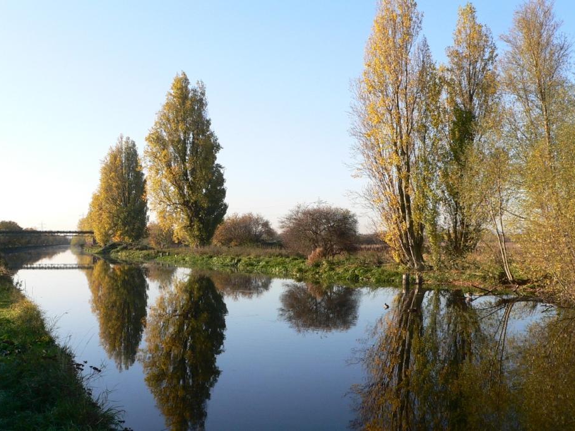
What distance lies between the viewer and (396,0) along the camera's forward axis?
1955cm

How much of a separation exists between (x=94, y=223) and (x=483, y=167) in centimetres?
4705

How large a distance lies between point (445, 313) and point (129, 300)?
9.70m

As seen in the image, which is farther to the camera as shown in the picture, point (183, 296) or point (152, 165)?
point (152, 165)

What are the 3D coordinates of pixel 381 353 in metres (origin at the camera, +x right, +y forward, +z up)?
(1.67, 8.46, -2.46)

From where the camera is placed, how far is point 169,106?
33757 mm

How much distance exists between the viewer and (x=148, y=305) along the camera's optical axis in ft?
46.9

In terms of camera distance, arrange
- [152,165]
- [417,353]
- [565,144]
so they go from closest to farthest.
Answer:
1. [417,353]
2. [565,144]
3. [152,165]

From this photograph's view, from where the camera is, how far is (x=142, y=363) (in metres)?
8.16

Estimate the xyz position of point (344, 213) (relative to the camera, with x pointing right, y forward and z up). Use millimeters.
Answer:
(3045, 25508, 99)

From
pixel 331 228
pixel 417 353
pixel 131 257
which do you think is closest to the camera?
pixel 417 353

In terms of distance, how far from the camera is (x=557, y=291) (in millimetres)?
12268

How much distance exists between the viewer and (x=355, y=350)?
8947mm

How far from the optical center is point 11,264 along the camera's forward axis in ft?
124

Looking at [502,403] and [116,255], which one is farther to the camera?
[116,255]

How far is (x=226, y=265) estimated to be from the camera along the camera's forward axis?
28493 mm

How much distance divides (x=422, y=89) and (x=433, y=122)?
55.6 inches

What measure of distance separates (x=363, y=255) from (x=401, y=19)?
10.6 m

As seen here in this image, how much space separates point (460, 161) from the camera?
1898 centimetres

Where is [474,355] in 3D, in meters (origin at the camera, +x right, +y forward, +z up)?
(3.20, 8.07, -2.39)

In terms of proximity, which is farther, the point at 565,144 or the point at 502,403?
the point at 565,144

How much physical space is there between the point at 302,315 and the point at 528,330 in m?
5.42

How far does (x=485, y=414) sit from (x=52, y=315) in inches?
448
